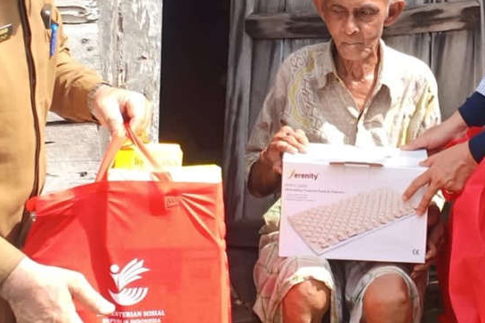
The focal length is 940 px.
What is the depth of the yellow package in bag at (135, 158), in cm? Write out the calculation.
Opposite edges: (115, 156), (183, 157)
True span ≈ 16.4 cm
Span in pixels = √((183 - 115)² + (157 - 156)²) = 68 px
Distance = focal length × true span / span in pixels = 940 × 16.4 / 68 = 226.7 cm
